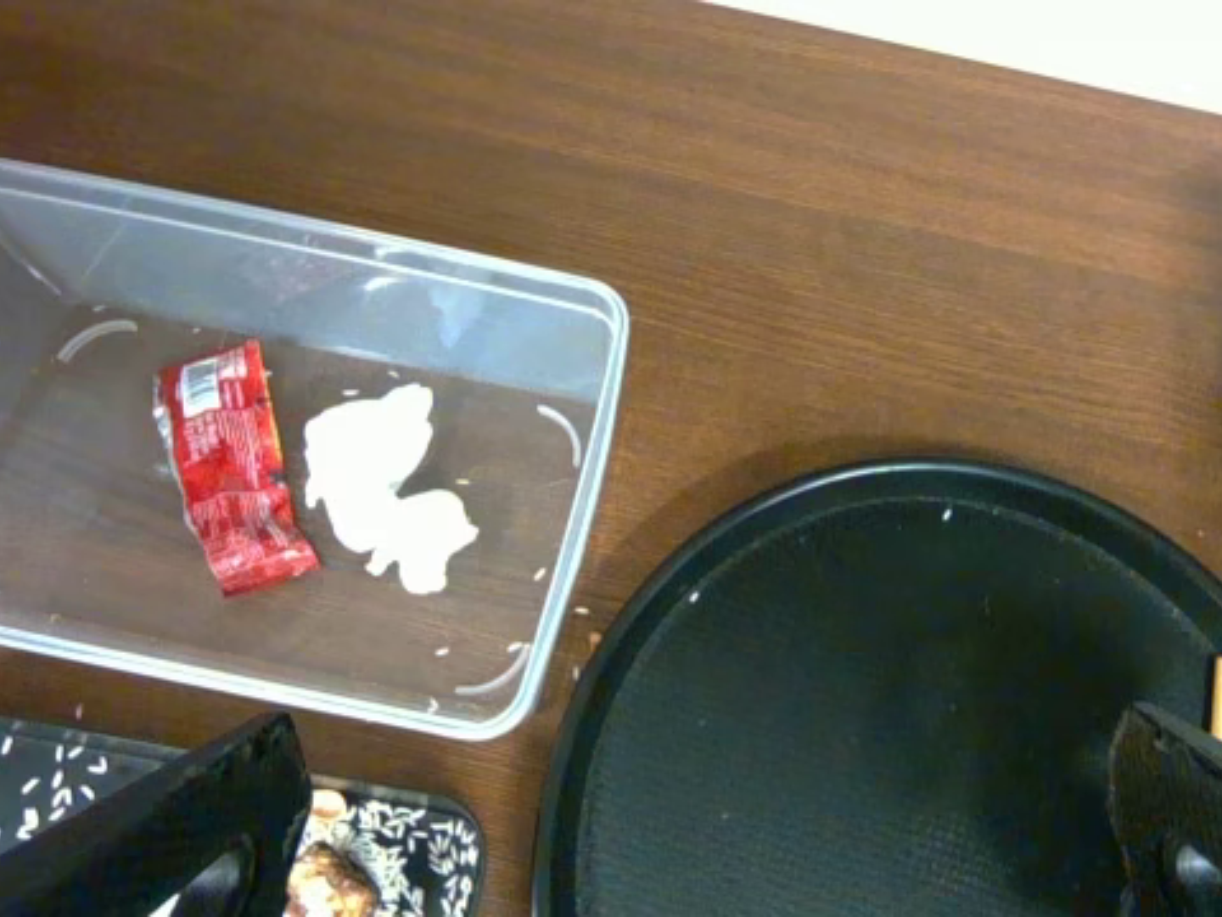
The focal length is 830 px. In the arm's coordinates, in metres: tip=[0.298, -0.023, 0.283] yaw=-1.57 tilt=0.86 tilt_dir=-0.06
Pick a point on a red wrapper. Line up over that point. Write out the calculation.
Red wrapper: pixel (212, 396)
Where the gripper would land: (661, 791)
Offset right in the image ≈ -0.222 m
Offset up in the image ≈ 0.172 m
Image right, in the arm's axes = (cos(yaw), sin(yaw)) = (cos(-1.57), sin(-1.57)) = (0.001, -1.000)
Image up, in the arm's axes = (-sin(yaw), cos(yaw)) = (1.000, 0.001)
Move = offset right · image right + offset up · image up = -0.222 · (0.001, -1.000) + 0.172 · (1.000, 0.001) = (0.172, 0.222) m
New position = tip + move = (0.298, -0.023) + (0.172, 0.222) = (0.470, 0.199) m
Distance to move = √(0.172² + 0.222²) = 0.281 m
Lined up before the move (within 0.02 m)? 0.281 ≥ 0.02, so no
